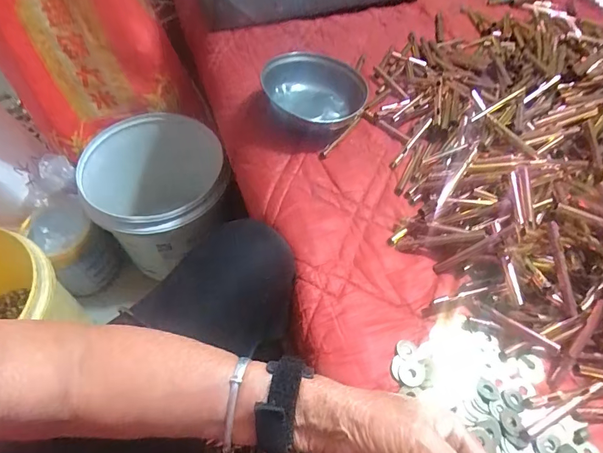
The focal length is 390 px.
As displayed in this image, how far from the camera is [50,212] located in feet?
2.65

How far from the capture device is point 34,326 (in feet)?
0.94

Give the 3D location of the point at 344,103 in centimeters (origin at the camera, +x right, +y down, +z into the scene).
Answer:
(6.0, -17.2, 55.0)

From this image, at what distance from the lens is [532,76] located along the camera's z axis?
1.938 ft

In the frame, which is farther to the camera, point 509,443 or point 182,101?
point 182,101

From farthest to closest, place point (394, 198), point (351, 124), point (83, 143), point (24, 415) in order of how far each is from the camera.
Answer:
point (83, 143) > point (351, 124) > point (394, 198) > point (24, 415)

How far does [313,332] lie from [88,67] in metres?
0.67

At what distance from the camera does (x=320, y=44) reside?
0.64 meters

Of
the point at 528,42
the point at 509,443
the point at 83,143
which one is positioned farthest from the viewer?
the point at 83,143

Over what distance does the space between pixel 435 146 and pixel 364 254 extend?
18.5 centimetres

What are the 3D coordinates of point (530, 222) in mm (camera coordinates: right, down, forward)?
(235, -4, 404)

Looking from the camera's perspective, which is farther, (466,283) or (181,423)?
(466,283)

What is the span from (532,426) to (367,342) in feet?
0.49

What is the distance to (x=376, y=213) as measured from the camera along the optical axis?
46.1cm

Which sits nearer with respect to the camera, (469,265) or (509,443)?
(509,443)

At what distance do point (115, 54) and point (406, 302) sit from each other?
0.68 m

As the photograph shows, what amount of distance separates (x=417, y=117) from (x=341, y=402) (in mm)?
399

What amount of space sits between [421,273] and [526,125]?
0.24 meters

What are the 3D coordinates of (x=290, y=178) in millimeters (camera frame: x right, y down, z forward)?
(-13, -58, 481)

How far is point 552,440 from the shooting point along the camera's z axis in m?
0.33

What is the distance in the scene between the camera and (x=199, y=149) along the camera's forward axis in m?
0.81

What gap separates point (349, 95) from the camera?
547 mm

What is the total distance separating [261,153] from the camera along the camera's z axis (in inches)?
20.24
